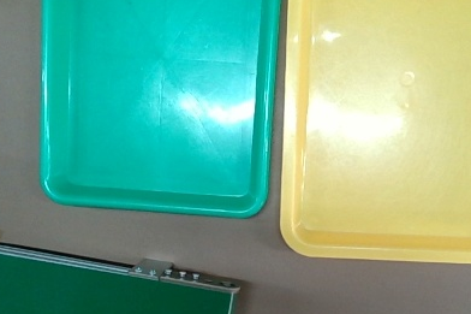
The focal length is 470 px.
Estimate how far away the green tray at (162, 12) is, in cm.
50.7
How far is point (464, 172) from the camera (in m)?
0.517
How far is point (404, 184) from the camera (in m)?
0.522
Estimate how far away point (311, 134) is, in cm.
51.8
